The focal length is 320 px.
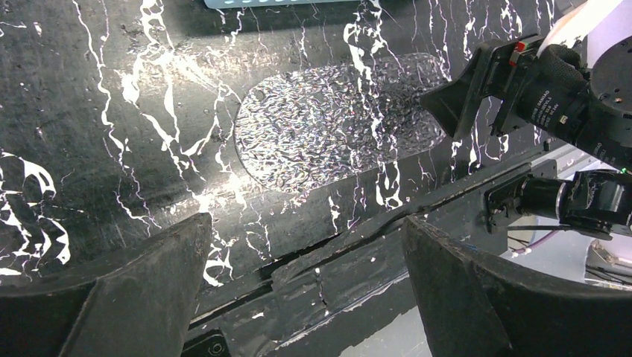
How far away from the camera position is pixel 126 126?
0.247 metres

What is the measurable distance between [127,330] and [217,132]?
218 mm

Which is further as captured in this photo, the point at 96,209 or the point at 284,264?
the point at 284,264

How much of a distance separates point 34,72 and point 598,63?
37.4 centimetres

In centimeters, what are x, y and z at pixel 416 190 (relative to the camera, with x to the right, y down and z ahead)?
(13.6, 1.2, 41.1)

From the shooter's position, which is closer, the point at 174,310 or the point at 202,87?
the point at 174,310

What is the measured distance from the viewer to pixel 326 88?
12.96 inches

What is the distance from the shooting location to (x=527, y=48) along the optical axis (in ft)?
0.888

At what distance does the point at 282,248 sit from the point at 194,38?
20.7 centimetres

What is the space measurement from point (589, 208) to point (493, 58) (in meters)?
0.296

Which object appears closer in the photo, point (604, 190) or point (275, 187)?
point (275, 187)

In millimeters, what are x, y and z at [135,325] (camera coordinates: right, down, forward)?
(-46, 38, 85)

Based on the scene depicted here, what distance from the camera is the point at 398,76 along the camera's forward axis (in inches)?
14.70

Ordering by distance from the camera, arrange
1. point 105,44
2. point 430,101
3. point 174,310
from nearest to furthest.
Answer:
point 174,310 → point 105,44 → point 430,101

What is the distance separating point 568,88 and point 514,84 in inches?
1.54

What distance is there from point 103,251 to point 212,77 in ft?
0.543

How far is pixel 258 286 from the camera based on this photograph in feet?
1.062

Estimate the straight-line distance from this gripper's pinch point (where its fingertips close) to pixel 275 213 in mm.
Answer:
172

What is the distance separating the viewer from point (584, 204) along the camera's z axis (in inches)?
16.66

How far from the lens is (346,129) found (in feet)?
1.136

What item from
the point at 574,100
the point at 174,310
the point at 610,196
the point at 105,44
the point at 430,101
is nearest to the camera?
the point at 174,310

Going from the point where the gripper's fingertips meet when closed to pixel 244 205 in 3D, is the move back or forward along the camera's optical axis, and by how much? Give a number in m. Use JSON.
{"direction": "forward", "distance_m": 0.152}

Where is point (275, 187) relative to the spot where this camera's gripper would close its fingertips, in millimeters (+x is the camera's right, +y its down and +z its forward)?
(-32, -12, 165)

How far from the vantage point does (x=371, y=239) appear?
0.388m

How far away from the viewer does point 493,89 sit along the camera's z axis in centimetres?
29.6

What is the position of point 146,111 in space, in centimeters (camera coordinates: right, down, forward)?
(-12.9, -5.6, 25.2)

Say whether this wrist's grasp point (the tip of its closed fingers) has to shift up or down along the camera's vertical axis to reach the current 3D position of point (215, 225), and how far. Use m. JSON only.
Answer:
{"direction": "down", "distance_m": 0.022}
